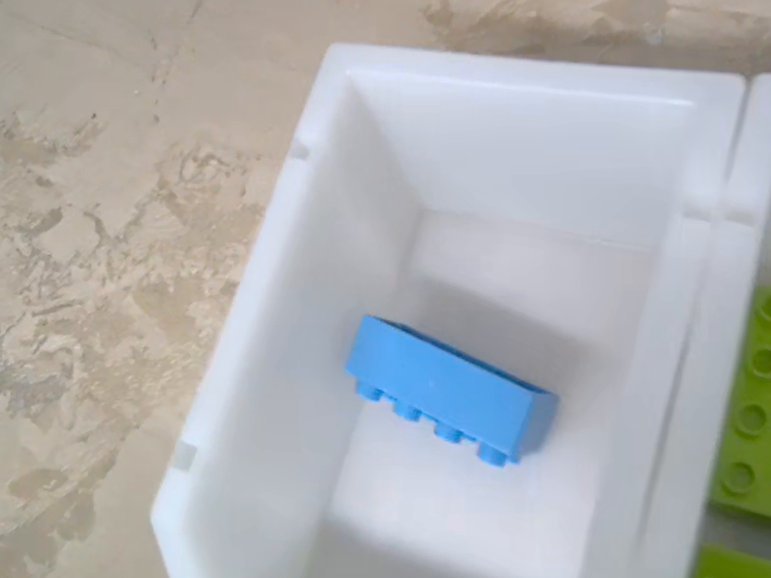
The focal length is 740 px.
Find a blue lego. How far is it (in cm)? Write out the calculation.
Position in the image: (451, 391)
Endpoints: (431, 427), (465, 354)
Size in the image = sqrt((465 - 431)^2 + (427 - 354)^2) = 81 px
True size ≈ 2.3 cm
Depth = focal length * true size / size in the image = 740 * 2.3 / 81 = 21.0 cm
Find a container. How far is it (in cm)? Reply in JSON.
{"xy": [278, 320], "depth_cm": 20.9}
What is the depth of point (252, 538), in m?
0.221
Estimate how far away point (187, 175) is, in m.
0.332
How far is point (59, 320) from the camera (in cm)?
32.9
